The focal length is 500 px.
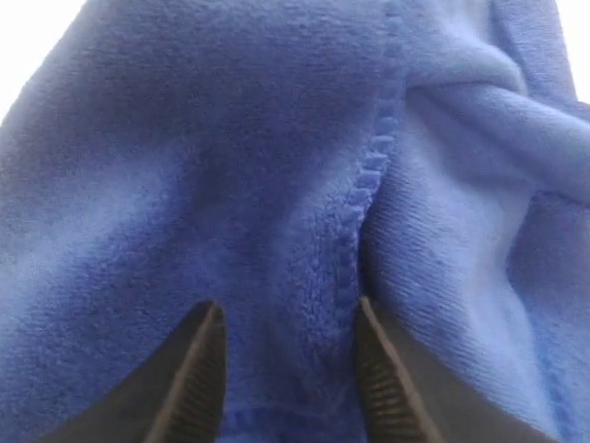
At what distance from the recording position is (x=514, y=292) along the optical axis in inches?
6.03

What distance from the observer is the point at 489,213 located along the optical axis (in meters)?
0.144

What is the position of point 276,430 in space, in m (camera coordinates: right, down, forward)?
(-0.005, 0.052, 0.130)

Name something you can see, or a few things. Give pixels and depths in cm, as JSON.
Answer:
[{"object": "towel", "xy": [265, 164], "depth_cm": 12.8}]

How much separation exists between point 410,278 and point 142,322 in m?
0.066

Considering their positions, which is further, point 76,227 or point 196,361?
point 76,227

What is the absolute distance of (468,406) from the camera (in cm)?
7.7

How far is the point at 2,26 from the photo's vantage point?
6.03 inches

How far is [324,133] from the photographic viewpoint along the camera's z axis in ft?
0.411

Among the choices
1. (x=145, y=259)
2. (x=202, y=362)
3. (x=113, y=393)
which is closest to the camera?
(x=113, y=393)

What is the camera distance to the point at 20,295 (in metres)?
0.114

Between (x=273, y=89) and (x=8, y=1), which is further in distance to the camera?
(x=8, y=1)

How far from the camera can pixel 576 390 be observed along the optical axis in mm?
144

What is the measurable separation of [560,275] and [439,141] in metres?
0.061

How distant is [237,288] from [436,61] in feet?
0.251

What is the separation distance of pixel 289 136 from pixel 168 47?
0.115 ft

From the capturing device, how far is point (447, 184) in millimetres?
135

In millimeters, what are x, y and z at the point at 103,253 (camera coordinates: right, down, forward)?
(-45, 7, 119)
